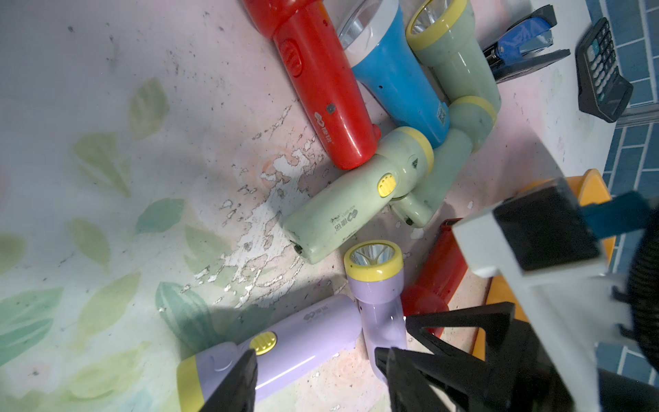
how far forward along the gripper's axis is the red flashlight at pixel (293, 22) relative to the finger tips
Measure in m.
0.093 m
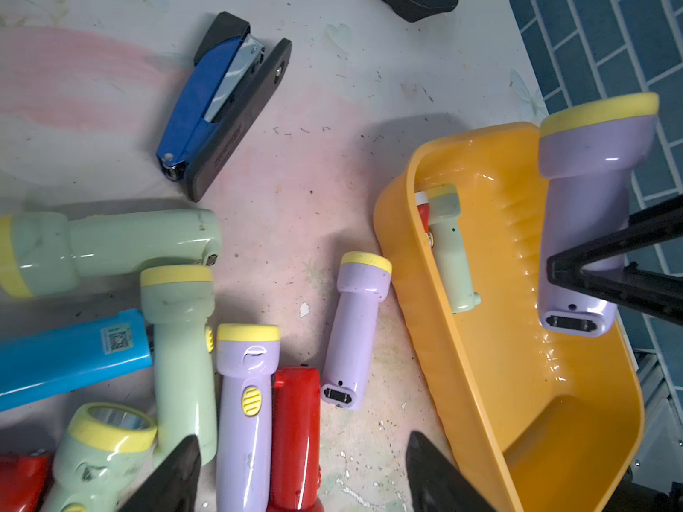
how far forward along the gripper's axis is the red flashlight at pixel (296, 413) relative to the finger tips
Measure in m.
0.080 m
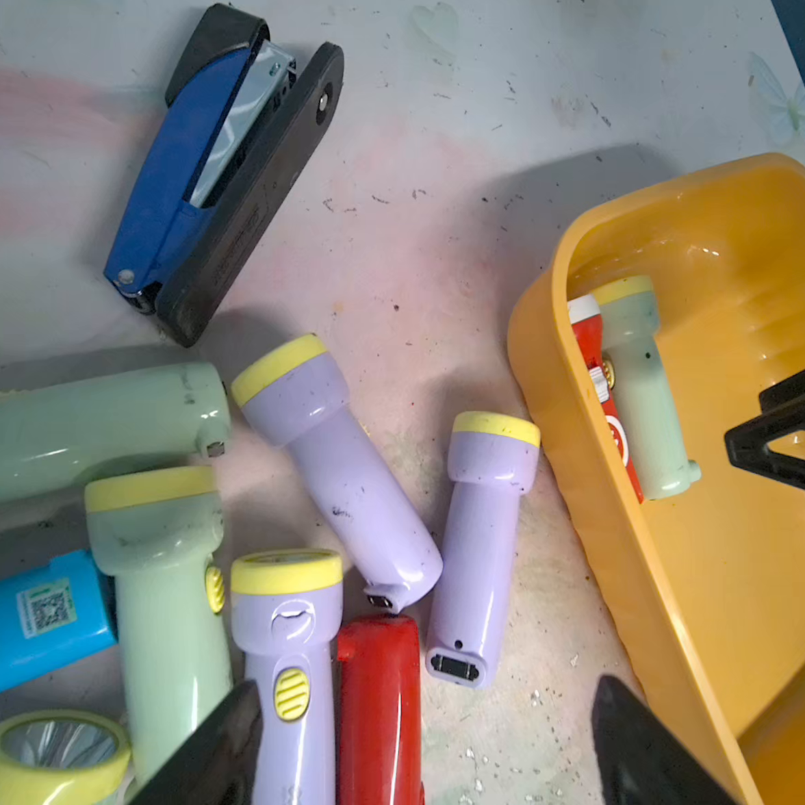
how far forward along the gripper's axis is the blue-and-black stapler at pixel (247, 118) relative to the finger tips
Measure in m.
0.190 m
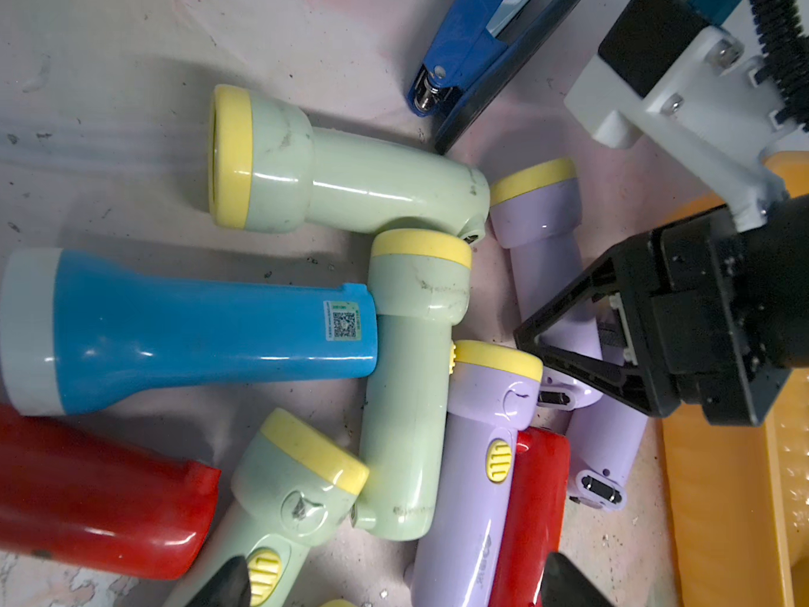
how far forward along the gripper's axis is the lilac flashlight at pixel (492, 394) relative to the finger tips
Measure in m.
0.084 m
